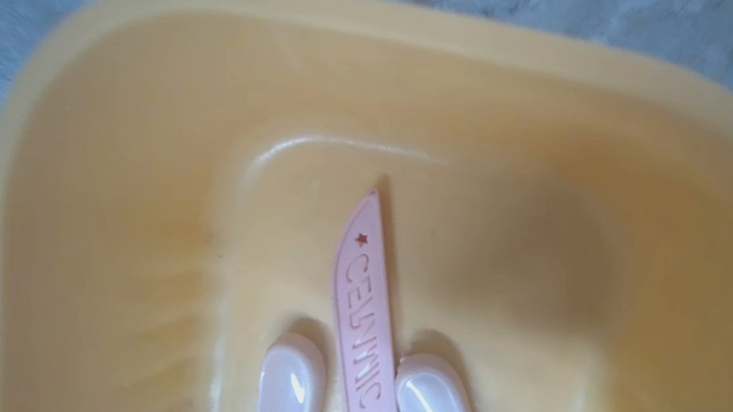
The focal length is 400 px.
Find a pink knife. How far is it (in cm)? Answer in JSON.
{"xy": [360, 258], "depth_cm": 13.0}
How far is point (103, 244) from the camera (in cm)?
10.5
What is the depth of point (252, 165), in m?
0.134
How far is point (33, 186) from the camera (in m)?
0.084
